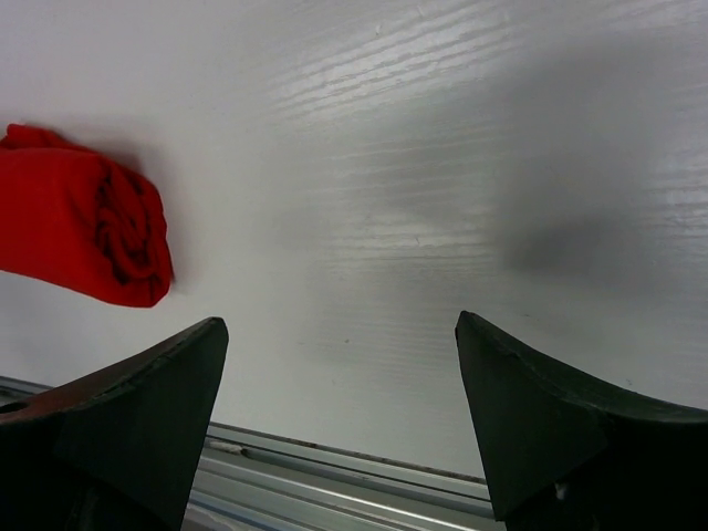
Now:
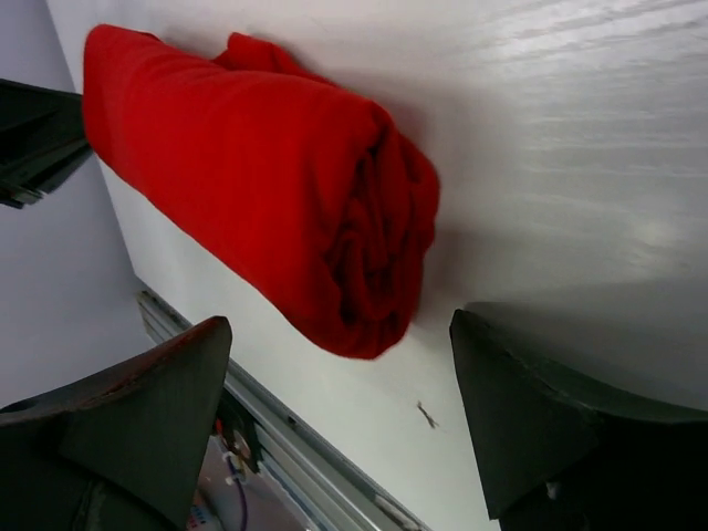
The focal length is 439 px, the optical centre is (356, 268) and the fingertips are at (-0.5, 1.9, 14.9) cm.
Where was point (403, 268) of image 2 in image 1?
[154, 244]
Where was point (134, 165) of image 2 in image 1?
out of view
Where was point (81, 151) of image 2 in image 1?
out of view
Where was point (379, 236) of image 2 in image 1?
[132, 225]
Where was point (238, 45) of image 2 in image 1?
[15, 132]
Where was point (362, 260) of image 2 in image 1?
[120, 243]
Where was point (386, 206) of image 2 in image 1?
[127, 210]
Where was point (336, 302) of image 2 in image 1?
[110, 268]
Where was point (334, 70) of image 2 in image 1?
[87, 141]
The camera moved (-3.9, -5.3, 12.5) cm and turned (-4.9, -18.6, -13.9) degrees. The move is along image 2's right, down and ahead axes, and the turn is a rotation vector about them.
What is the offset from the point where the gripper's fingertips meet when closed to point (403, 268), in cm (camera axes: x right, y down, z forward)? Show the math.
Same point in image 1: (154, 244)
Lens distortion: small
With the camera's turn undone = (154, 244) rotated by (4.9, 18.6, 13.9) degrees = (321, 182)
Shift in y = 182 - 268 = -86 px
Pixels from centre = 182 - 268 = -86 px
Depth = (focal length · move down - pixels from centre · move ahead) / shift = (439 · (-5.3) - (-86) · 12.5) / (-86) = (-2326.7 - (-1075)) / (-86) = -1251.7 / (-86) = 14.6 cm
Right of the camera = (x - centre x) · depth / focal length = (403 - 356) · 14.6 / 439 = 1.6 cm
Down from the camera = (y - centre y) · depth / focal length = (268 - 268) · 14.6 / 439 = 0.0 cm
Offset = (right, down, depth) - fingertips = (1.6, 0.0, 14.6) - (-0.5, 1.9, 14.9) = (2.1, -1.9, -0.3) cm
Between the fingers? maybe
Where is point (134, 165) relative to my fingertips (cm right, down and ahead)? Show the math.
Same point in image 1: out of view, so can't triangulate
Estimated depth ≈ 20.4 cm
Right of the camera = (x - centre x) · depth / focal length = (134 - 356) · 20.4 / 439 = -10.3 cm
Down from the camera = (y - centre y) · depth / focal length = (165 - 268) · 20.4 / 439 = -4.8 cm
Offset = (right, down, depth) - fingertips = (-10.3, -4.8, 20.4) - (-0.5, 1.9, 14.9) = (-9.8, -6.7, 5.5) cm
Between the fingers? no
